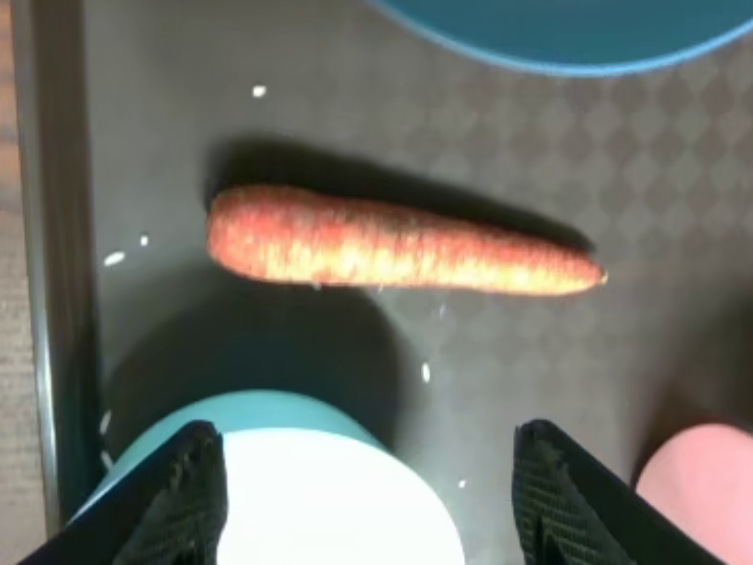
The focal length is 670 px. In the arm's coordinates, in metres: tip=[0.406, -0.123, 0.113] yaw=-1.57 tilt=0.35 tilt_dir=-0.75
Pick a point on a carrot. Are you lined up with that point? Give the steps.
Carrot: at (291, 236)
Going straight down, the gripper lands at: (277, 278)
Gap right in the picture ≈ 0.004 m
Gap up in the picture ≈ 0.011 m
Picture right, in the arm's axes = (cos(yaw), sin(yaw)) = (cos(-1.57), sin(-1.57)) = (0.001, -1.000)
Picture up, in the arm's axes = (-sin(yaw), cos(yaw)) = (1.000, 0.001)
Move = gap right × picture right + gap up × picture up = 0.004 × (0.001, -1.000) + 0.011 × (1.000, 0.001) = (0.011, -0.004) m
Goal = tip + move = (0.406, -0.123) + (0.011, -0.004) = (0.417, -0.127) m
Distance to move = √(0.011² + (-0.004)²) = 0.012 m
Lined up (within 0.02 m)? 0.012 < 0.02, so yes
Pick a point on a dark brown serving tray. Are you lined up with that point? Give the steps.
Dark brown serving tray: at (179, 11)
Going straight down, the gripper lands at: (277, 278)
Gap right in the picture ≈ -0.023 m
Gap up in the picture ≈ 0.072 m
Picture right, in the arm's axes = (cos(yaw), sin(yaw)) = (cos(-1.57), sin(-1.57)) = (0.001, -1.000)
Picture up, in the arm's axes = (-sin(yaw), cos(yaw)) = (1.000, 0.001)
Move = gap right × picture right + gap up × picture up = -0.023 × (0.001, -1.000) + 0.072 × (1.000, 0.001) = (0.072, 0.023) m
Goal = tip + move = (0.406, -0.123) + (0.072, 0.023) = (0.478, -0.100) m
Distance to move = √(0.072² + 0.023²) = 0.076 m
Lined up (within 0.02 m)? 0.076 ≥ 0.02, so no
